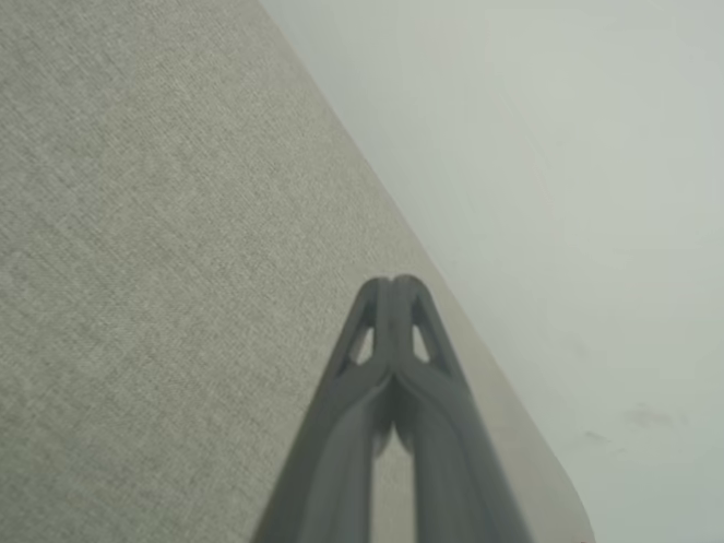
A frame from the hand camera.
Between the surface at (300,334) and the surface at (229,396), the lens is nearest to the surface at (229,396).
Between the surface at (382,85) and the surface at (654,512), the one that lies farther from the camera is the surface at (654,512).
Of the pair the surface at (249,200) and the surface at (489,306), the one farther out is the surface at (489,306).
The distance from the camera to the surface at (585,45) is 53.8 cm.
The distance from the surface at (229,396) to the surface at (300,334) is 5.5 cm.
